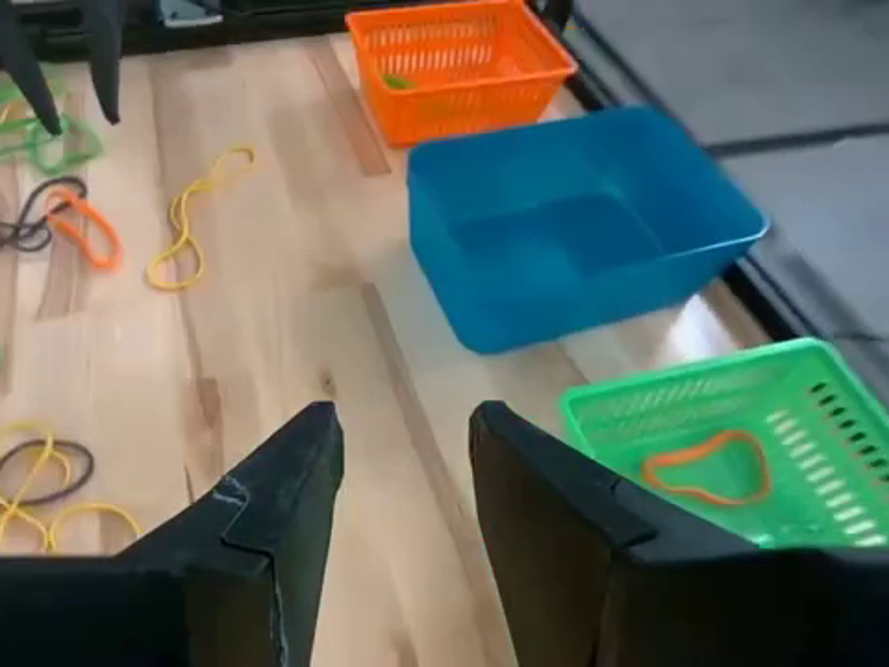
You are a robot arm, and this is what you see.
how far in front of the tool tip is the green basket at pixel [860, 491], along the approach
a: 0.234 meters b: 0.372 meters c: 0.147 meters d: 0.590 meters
c
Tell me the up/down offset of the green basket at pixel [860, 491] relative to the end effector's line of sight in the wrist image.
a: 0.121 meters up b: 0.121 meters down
b
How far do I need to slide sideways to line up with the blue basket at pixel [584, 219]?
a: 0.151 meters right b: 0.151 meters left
a
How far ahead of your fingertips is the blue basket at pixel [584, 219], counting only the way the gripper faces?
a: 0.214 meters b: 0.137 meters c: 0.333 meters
c
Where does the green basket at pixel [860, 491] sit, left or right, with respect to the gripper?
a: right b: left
a
